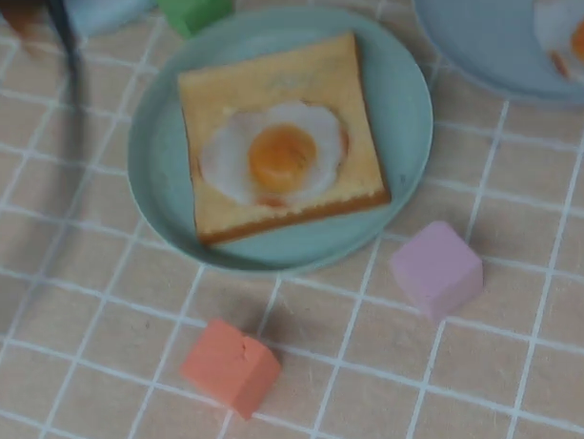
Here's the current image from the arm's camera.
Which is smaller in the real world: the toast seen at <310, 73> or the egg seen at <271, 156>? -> the egg
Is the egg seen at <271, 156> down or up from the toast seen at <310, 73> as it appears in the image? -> down
